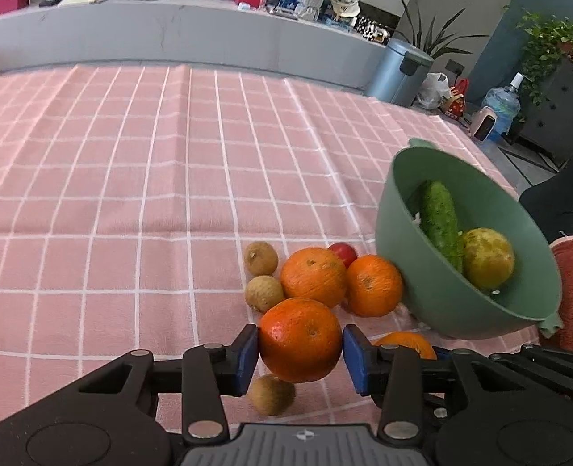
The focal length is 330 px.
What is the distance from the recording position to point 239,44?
4.738 feet

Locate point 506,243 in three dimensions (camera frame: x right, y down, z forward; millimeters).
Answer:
(213, 7, 273)

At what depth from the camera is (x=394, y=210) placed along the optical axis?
228 mm

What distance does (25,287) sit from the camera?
0.595ft

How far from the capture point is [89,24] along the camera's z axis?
1121 mm

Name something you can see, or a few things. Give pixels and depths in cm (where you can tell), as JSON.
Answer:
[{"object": "red fruit", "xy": [344, 253]}, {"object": "orange", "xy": [301, 339], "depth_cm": 13.8}]

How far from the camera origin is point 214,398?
0.07 meters

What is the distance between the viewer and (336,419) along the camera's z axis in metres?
0.19

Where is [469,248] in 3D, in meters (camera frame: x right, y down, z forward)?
(0.170, 0.012, 0.277)

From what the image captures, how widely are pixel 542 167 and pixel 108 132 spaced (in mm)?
3164

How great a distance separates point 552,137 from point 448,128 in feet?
8.83

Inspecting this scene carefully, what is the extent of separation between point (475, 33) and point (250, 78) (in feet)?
7.26

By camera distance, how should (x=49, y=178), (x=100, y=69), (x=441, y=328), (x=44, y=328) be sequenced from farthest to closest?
(x=100, y=69) → (x=49, y=178) → (x=441, y=328) → (x=44, y=328)

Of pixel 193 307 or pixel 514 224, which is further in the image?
pixel 514 224

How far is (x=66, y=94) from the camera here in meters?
0.35

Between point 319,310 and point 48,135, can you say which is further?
point 48,135

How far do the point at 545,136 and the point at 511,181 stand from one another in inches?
46.03

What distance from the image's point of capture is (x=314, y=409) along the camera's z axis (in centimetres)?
19.0
